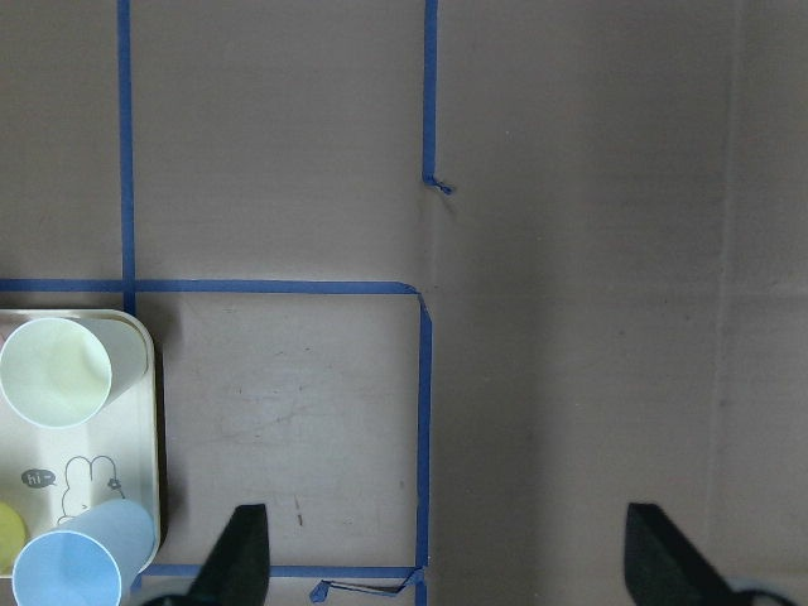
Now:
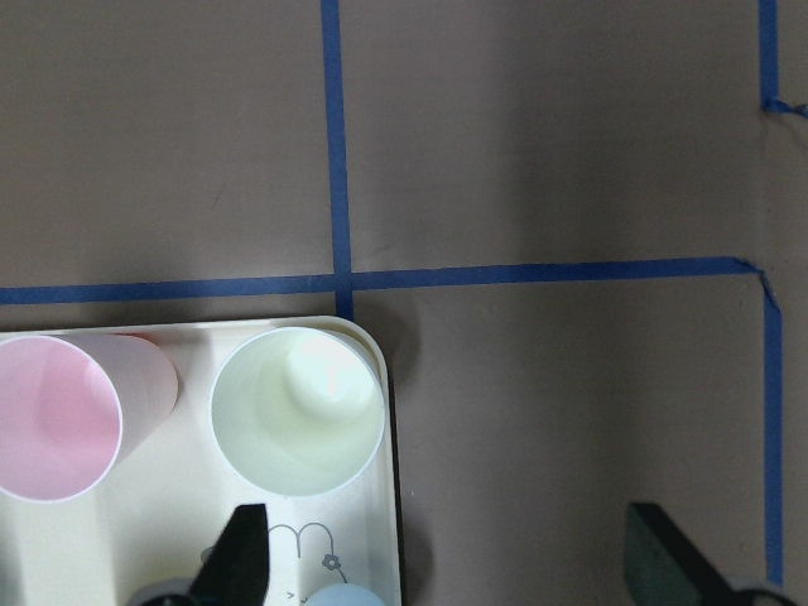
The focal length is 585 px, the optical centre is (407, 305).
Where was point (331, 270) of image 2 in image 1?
[120, 277]
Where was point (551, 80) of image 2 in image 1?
[278, 152]
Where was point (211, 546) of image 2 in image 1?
[28, 470]
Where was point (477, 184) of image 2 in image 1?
[226, 222]
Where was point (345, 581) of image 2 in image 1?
[123, 497]
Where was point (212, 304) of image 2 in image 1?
[34, 297]
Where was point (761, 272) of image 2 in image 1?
[419, 293]
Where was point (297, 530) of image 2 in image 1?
[90, 460]
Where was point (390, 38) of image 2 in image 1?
[167, 116]
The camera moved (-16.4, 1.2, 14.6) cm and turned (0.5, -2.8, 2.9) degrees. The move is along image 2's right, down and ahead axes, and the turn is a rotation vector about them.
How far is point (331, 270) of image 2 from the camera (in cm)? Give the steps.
In image 1: (120, 277)
Lens distortion: small
Corrected for the turn = (120, 277) rotated by (-0.5, 2.8, -2.9) degrees = (154, 296)
Parallax in x = 154 - 331 = -177 px
Pixels from centre = 154 - 407 = -253 px
Depth = (focal length · move right - pixels from centre · move ahead) / parallax = (585 · (-16.4) - (-253) · 14.6) / (-177) = (-9594 - (-3693.8)) / (-177) = -5900.2 / (-177) = 33.3 cm
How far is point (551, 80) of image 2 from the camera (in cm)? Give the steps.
In image 1: (278, 152)
Lens distortion: small
Corrected for the turn = (278, 152) rotated by (-0.5, 2.8, -2.9) degrees = (301, 165)
Parallax in x = 301 - 551 = -250 px
Pixels from centre = 301 - 407 = -106 px
Depth = (focal length · move right - pixels from centre · move ahead) / parallax = (585 · (-16.4) - (-106) · 14.6) / (-250) = (-9594 - (-1547.6)) / (-250) = -8046.4 / (-250) = 32.2 cm
